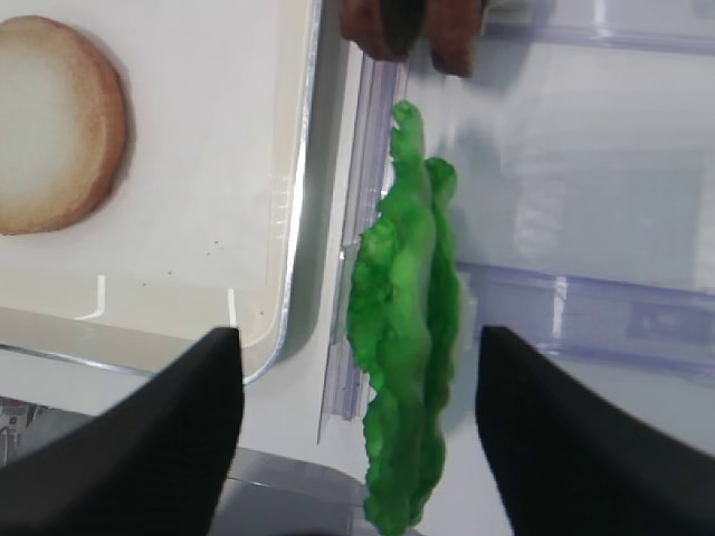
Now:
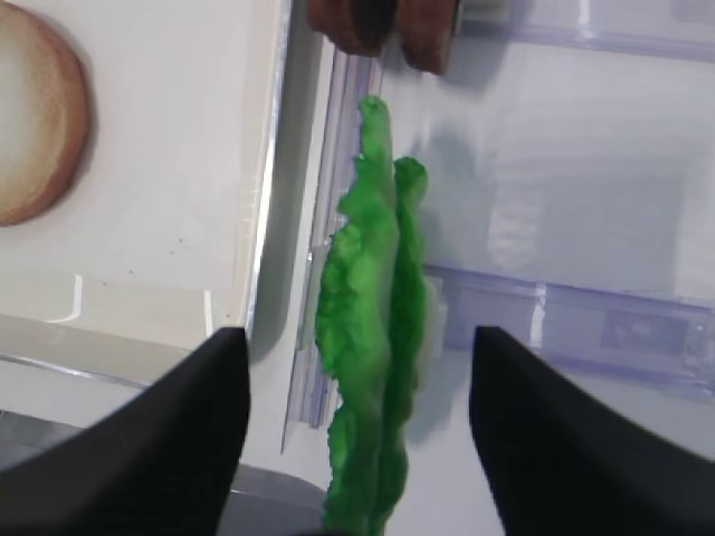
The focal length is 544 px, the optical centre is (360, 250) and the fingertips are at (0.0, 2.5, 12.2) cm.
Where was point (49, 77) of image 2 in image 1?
[90, 89]
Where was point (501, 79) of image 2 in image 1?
[524, 79]
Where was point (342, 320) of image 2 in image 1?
[381, 314]
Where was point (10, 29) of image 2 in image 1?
[54, 45]
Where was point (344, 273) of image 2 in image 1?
[377, 270]
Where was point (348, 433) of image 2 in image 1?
[383, 423]
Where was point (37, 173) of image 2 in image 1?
[80, 180]
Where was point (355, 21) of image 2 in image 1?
[386, 30]
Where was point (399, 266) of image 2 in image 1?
[435, 262]
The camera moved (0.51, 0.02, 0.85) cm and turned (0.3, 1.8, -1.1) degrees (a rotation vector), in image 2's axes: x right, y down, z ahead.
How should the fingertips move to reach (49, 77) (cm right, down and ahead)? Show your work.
Same point in image 1: (90, 89)
Lens distortion: small
Corrected for the turn = (90, 89) rotated by (-0.3, -1.8, 1.1) degrees = (72, 84)
Disparity in x = 72 − 49 = 23 px
Pixels from centre = 72 − 360 = -288 px
Depth = (focal length × move right − pixels from centre × move ahead) ÷ disparity = (544 × 0.51 − (-288) × 0.85) ÷ 23 = (277.44 − (-244.8)) ÷ 23 = 522.24 ÷ 23 = 22.7 cm
Right of the camera ≈ -12.8 cm
Down from the camera ≈ -7.2 cm
Offset = (right, down, depth) − fingertips = (-12.8, -7.2, 22.7) − (0.0, 2.5, 12.2) = (-12.8, -9.7, 10.5) cm
If I closed now, would that point be between the fingertips? no
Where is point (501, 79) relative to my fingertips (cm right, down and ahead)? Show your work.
Same point in image 1: (524, 79)
Lens distortion: small
Corrected for the turn = (524, 79) rotated by (-0.3, -1.8, 1.1) degrees = (508, 87)
Disparity in y = 87 − 79 = 8 px, too small to triangulate
Depth by eye ≈ 22.0 cm
Right of the camera = (x − centre x) × depth ÷ focal length = (501 − 360) × 22.0 ÷ 544 = 5.7 cm
Down from the camera = (y − centre y) × depth ÷ focal length = (79 − 250) × 22.0 ÷ 544 = -6.9 cm
Offset = (right, down, depth) − fingertips = (5.7, -6.9, 22.0) − (0.0, 2.5, 12.2) = (5.7, -9.4, 9.8) cm
If I closed now, would that point be between the fingertips? no
